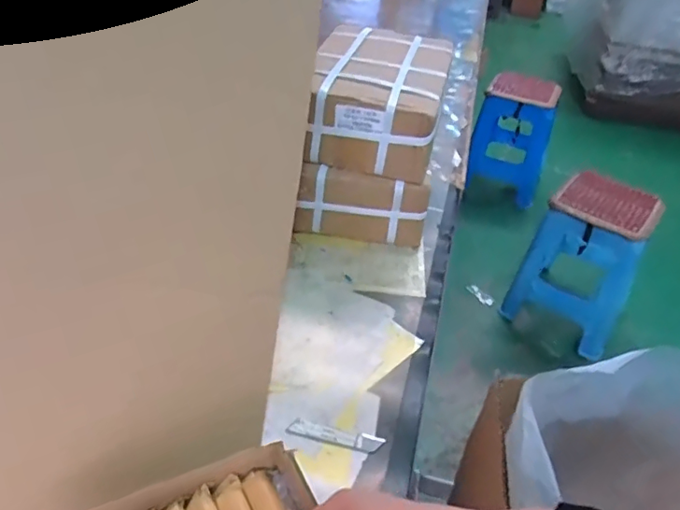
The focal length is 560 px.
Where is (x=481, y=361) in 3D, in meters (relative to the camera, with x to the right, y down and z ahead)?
(0.454, 0.343, 1.786)

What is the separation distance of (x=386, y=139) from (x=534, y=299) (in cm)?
114.3

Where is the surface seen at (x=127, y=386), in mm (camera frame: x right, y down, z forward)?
(-202, 125, 529)

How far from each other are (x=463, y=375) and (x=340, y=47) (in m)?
1.211

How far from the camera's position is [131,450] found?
52.2 centimetres

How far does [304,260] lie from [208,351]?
31.0cm

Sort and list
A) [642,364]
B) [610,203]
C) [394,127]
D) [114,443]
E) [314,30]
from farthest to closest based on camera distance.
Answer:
1. [610,203]
2. [394,127]
3. [314,30]
4. [114,443]
5. [642,364]

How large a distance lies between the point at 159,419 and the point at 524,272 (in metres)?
1.443

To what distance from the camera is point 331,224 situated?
2.926 feet

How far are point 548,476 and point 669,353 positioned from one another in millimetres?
151

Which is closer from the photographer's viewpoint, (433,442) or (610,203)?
(433,442)

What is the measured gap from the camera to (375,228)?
34.32 inches

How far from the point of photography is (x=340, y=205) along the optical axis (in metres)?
0.848

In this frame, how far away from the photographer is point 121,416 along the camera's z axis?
1.711 ft

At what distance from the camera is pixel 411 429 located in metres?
0.628

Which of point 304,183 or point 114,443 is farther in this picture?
point 304,183

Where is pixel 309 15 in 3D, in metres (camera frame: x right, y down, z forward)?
(-0.031, -0.248, 0.576)

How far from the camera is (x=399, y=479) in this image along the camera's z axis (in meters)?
0.583

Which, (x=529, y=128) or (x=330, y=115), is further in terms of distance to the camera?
(x=529, y=128)

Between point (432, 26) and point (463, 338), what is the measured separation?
110.4cm

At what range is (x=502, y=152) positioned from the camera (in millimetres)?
2397

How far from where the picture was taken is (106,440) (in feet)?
1.681

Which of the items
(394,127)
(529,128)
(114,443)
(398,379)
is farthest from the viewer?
(529,128)
